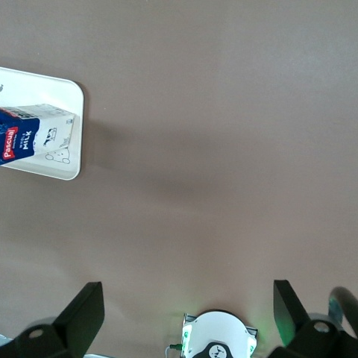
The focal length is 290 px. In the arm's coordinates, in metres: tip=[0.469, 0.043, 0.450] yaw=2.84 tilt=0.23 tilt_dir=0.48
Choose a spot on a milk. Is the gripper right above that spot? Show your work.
Milk: pixel (4, 138)
Going straight down, the gripper lands at: (235, 149)
Gap right in the picture ~ -0.356 m
Gap up in the picture ~ 0.045 m
Picture right, in the arm's axes = (cos(yaw), sin(yaw)) = (cos(2.84), sin(2.84)) = (-0.955, 0.297)
Picture up, in the arm's axes = (-sin(yaw), cos(yaw)) = (-0.297, -0.955)
Move = gap right * picture right + gap up * picture up = -0.356 * (-0.955, 0.297) + 0.045 * (-0.297, -0.955) = (0.327, -0.149) m
Target = tip + move = (0.469, 0.043) + (0.327, -0.149) = (0.796, -0.106) m
Distance to move = sqrt(0.327**2 + (-0.149)**2) = 0.359 m
Lined up (within 0.02 m)? 0.359 >= 0.02, so no
